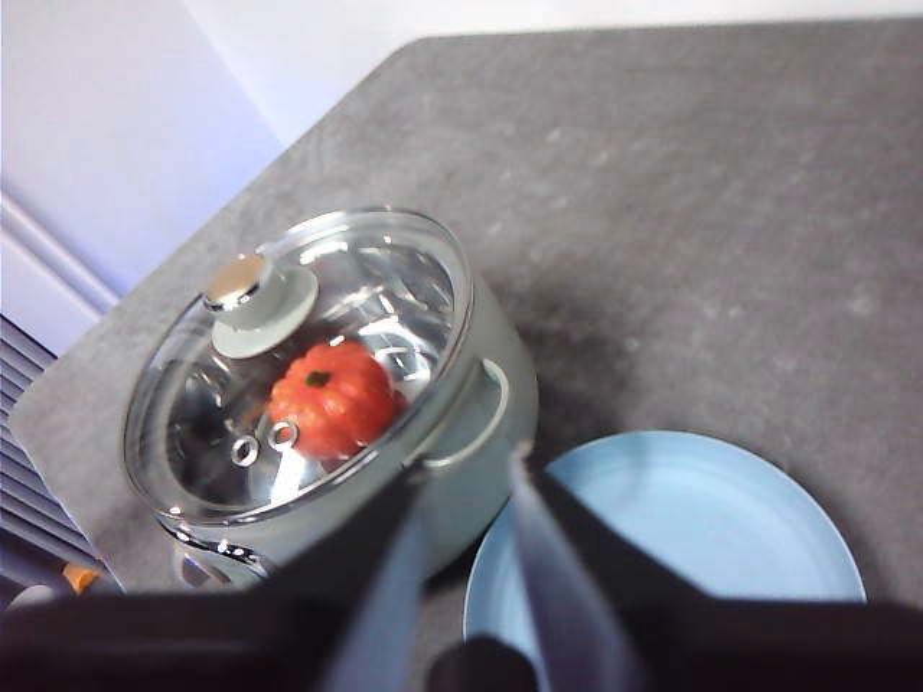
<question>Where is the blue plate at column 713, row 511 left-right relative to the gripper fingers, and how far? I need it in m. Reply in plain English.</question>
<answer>Best guess: 0.136 m right.</answer>
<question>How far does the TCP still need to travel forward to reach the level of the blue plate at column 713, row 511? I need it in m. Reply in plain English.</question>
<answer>It's 0.193 m.</answer>
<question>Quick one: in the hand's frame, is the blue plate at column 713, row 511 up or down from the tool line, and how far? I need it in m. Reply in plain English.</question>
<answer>Just 0.148 m down.</answer>
